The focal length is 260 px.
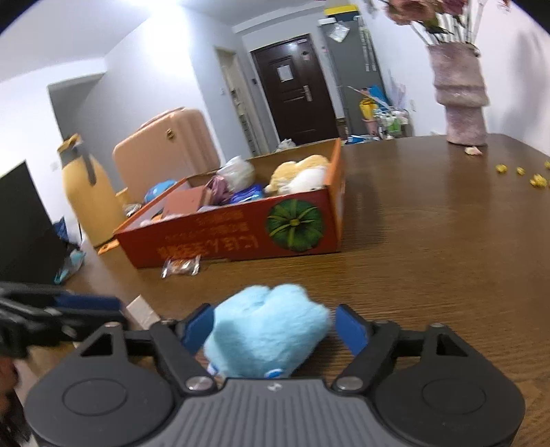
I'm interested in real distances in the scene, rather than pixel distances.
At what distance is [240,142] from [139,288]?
3381 millimetres

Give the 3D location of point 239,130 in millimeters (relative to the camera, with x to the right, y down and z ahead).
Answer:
(-511, -1655, 3309)

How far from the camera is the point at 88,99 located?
2.629m

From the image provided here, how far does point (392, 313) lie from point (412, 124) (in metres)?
1.995

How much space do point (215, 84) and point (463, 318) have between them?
3.516 m

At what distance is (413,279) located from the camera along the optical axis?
19.0 cm

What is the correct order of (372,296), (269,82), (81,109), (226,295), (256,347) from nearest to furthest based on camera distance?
(256,347) → (372,296) → (226,295) → (81,109) → (269,82)

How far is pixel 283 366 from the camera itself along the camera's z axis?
0.129 meters

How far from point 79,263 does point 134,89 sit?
317.8 centimetres

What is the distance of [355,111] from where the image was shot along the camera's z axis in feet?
8.613

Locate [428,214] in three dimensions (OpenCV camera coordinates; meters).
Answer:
(0.178, -0.039, 0.259)

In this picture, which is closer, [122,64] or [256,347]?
[256,347]

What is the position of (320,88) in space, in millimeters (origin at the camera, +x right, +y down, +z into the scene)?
(799, -2884, 3952)

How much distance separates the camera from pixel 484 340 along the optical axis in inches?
4.69

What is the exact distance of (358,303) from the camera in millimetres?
191

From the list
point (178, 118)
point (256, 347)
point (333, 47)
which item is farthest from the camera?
point (333, 47)

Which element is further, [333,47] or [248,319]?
[333,47]

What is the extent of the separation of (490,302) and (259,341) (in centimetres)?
17.0

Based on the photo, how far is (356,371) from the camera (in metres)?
0.060

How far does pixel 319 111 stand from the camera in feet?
13.764

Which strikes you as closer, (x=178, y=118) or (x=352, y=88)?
(x=178, y=118)

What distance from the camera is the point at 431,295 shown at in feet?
0.554

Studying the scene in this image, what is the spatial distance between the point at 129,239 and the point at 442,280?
38.4 cm
